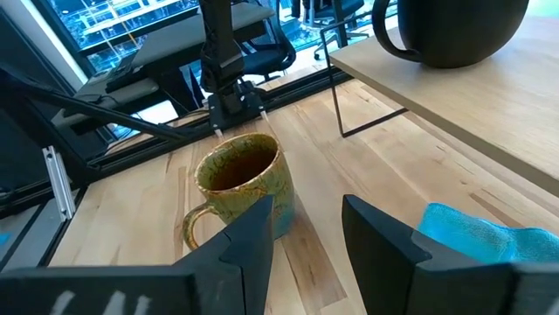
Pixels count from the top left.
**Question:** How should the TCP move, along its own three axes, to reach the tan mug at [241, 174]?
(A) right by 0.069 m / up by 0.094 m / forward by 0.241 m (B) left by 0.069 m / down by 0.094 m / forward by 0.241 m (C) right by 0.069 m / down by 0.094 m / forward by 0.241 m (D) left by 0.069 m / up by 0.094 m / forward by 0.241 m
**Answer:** (B) left by 0.069 m / down by 0.094 m / forward by 0.241 m

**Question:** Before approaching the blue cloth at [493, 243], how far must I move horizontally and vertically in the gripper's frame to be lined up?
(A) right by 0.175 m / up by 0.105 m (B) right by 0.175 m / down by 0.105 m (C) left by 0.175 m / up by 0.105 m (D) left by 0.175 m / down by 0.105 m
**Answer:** (B) right by 0.175 m / down by 0.105 m

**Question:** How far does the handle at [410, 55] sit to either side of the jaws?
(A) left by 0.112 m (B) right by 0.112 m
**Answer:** (B) right by 0.112 m

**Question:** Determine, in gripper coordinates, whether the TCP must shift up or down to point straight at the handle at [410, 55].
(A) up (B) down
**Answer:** (A) up

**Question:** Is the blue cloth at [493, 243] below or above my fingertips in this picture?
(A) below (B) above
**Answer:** (A) below

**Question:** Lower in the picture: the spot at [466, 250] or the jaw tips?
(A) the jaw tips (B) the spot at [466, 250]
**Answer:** (B) the spot at [466, 250]

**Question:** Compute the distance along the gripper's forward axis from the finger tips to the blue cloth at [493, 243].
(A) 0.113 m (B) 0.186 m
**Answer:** (A) 0.113 m

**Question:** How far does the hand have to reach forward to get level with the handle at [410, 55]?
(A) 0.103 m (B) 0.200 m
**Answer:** (B) 0.200 m

